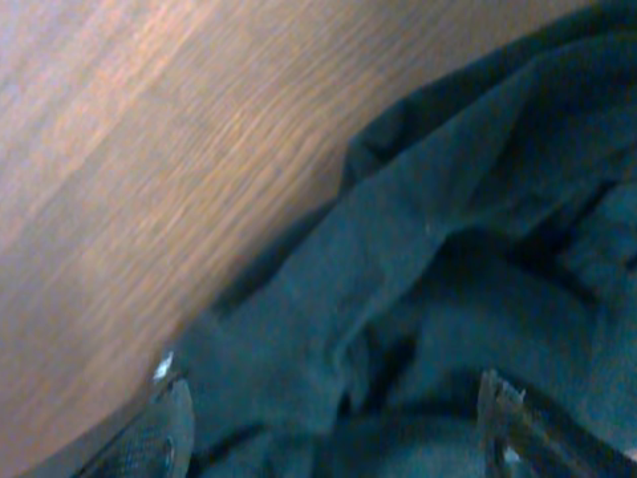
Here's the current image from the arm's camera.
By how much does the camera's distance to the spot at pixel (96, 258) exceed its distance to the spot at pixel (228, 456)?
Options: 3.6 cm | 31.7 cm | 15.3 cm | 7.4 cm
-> 3.6 cm
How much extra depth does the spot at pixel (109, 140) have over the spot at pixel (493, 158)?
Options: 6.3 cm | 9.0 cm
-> 6.3 cm
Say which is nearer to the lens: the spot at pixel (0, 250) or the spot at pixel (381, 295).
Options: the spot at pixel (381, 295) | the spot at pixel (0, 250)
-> the spot at pixel (381, 295)
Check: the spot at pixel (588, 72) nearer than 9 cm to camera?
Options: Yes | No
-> No
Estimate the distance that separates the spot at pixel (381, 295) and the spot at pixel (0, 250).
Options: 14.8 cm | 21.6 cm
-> 21.6 cm
